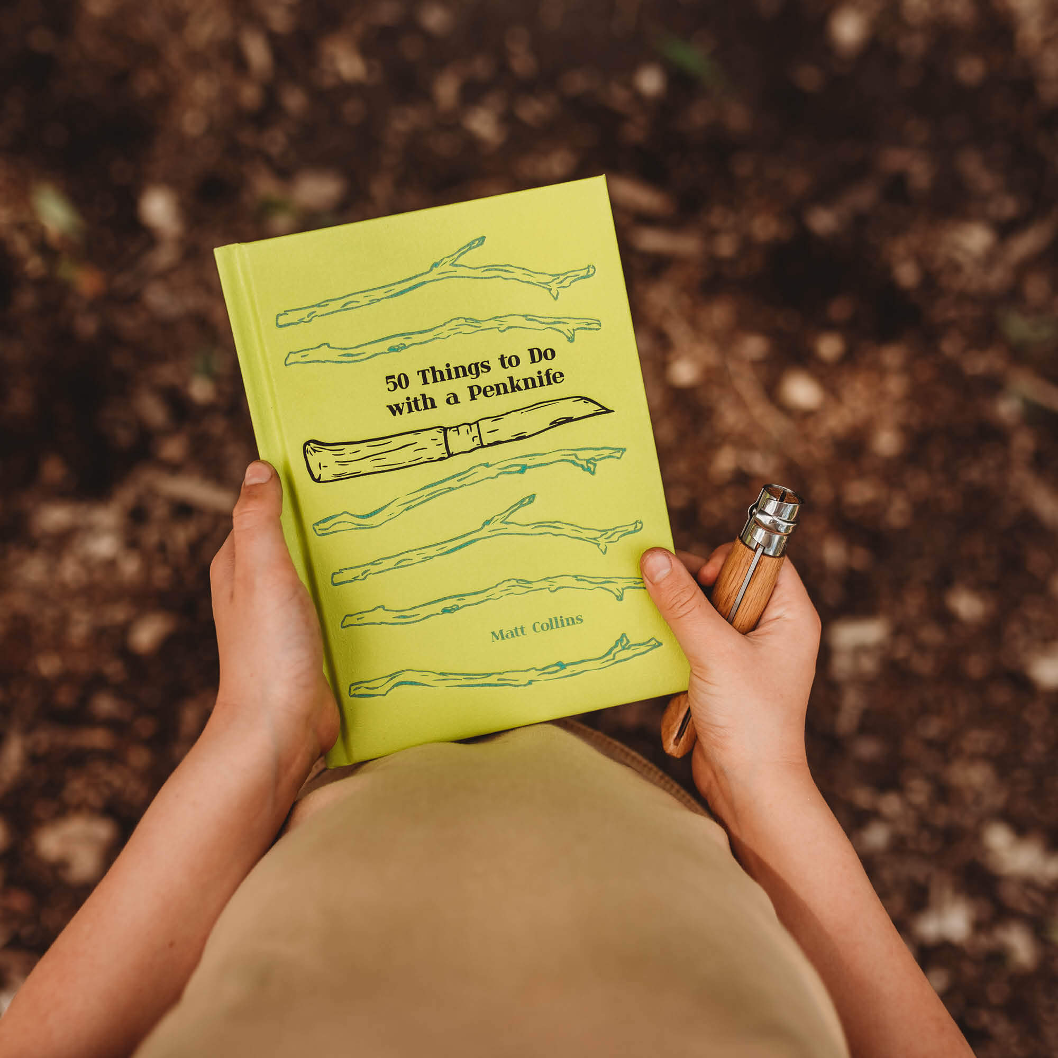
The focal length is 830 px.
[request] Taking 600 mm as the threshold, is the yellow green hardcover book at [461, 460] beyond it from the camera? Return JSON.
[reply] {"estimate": false}
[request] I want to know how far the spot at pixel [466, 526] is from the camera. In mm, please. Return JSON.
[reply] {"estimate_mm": 299}
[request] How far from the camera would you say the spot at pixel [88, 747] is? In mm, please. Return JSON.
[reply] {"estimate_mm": 390}
